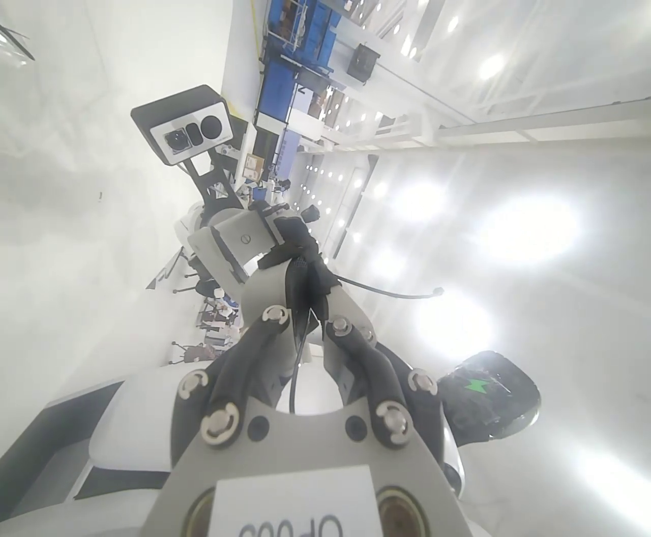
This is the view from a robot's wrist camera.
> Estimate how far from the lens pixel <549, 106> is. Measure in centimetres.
296.7cm
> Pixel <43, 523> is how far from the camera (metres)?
0.276m
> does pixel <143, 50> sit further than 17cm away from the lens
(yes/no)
Yes
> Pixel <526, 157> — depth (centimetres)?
315.6cm
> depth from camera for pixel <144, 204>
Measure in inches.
14.1in
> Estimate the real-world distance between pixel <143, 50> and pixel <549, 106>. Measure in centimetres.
464.3cm
